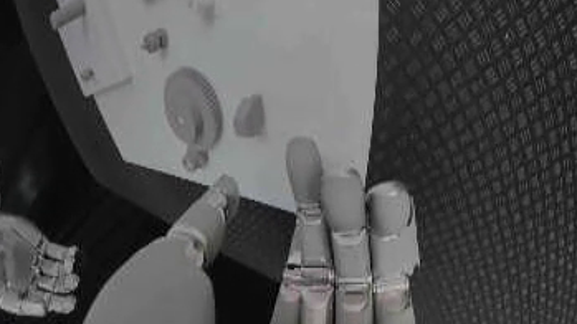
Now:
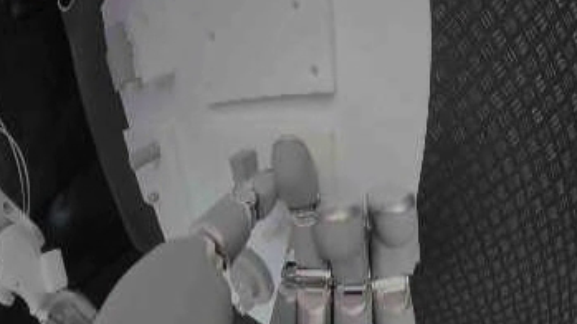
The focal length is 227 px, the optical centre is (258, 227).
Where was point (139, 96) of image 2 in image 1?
out of view
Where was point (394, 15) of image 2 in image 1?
out of view
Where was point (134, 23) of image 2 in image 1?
out of view
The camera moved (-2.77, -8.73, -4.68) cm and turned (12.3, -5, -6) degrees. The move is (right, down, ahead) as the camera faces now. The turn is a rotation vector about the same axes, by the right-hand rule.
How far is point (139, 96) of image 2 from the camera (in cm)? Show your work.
Same point in image 1: out of view, so can't triangulate
Depth ≈ 24.4 cm
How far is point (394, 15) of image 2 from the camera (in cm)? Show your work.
Same point in image 1: out of view, so can't triangulate
Depth ≈ 7.6 cm
